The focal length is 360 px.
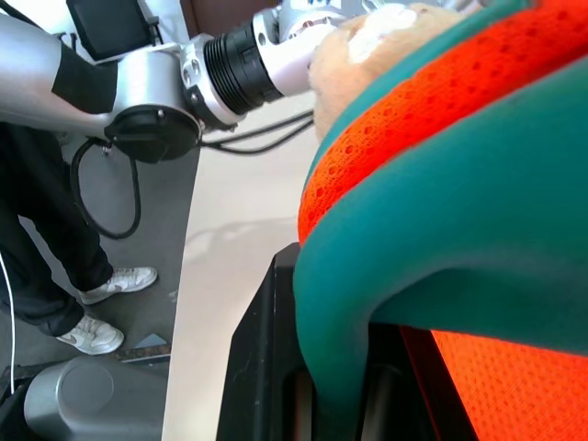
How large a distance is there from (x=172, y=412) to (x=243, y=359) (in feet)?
0.78

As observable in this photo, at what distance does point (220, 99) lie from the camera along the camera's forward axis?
10.11 inches

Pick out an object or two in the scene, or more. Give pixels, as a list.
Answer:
- teal strap (432, 266)

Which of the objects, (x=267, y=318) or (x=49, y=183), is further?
(x=49, y=183)

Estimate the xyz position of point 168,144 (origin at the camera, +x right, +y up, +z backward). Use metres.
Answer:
(-0.089, 0.056, -0.268)

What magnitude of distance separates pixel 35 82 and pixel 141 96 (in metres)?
0.06

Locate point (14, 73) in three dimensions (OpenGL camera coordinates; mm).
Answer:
(-170, 91, -222)

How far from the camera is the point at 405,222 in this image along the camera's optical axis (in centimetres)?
4.9

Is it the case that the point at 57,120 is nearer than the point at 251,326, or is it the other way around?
the point at 251,326

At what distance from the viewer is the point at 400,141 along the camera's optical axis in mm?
55

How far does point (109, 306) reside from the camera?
1.01 meters

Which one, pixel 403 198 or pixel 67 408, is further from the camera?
pixel 67 408

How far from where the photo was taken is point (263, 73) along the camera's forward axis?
0.25m

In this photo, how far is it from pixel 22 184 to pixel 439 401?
1.04m

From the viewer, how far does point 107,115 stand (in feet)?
0.82

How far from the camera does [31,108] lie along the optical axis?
0.24 meters

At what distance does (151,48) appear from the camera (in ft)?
0.86

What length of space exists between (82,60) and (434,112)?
26.9 cm
